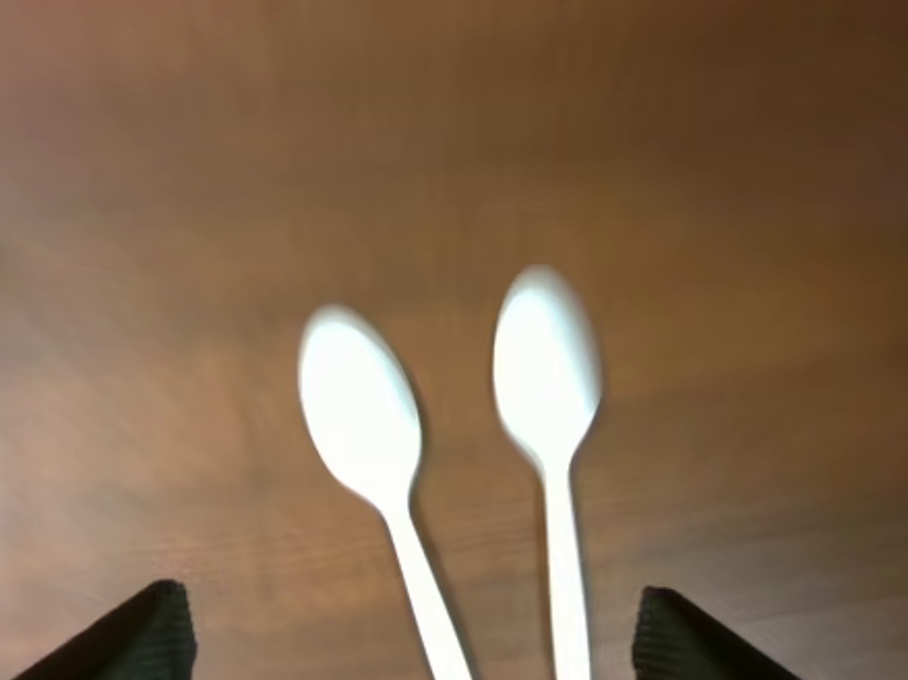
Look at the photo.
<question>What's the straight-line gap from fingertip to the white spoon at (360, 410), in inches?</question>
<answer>Roughly 5 inches.</answer>
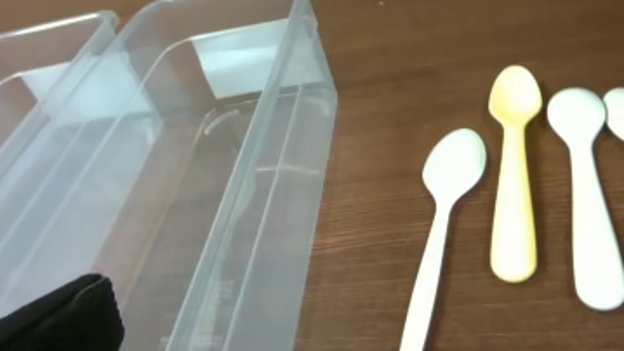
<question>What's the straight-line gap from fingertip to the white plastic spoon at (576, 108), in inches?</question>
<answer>Roughly 11 inches.</answer>
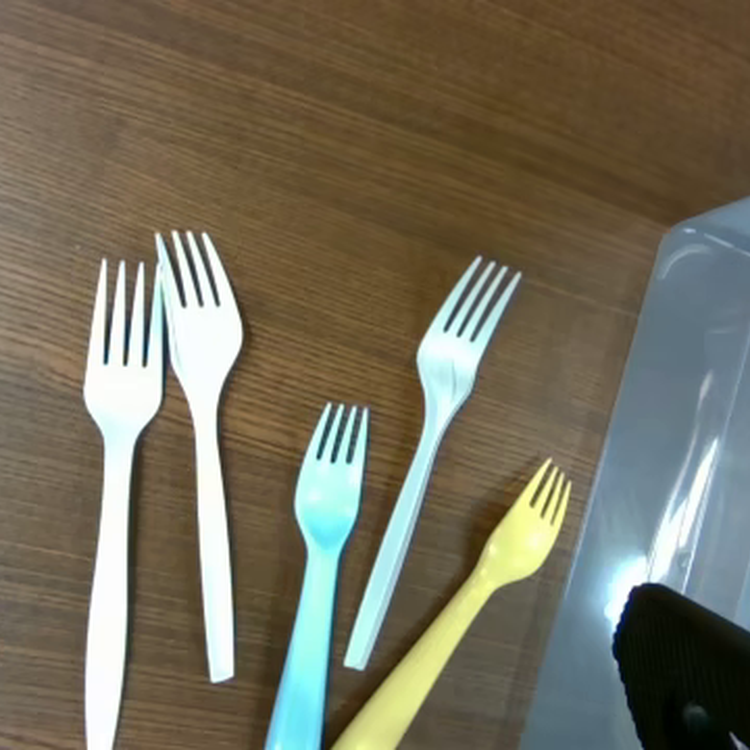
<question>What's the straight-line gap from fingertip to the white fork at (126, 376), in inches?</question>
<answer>Roughly 6 inches.</answer>
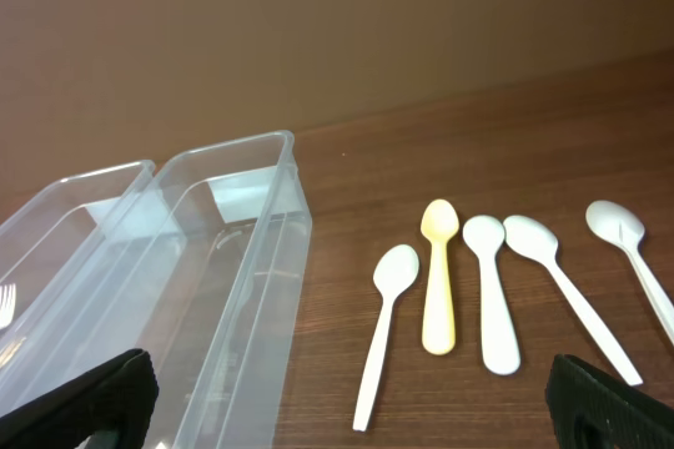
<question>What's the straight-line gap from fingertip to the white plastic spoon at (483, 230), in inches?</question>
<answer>Roughly 11 inches.</answer>
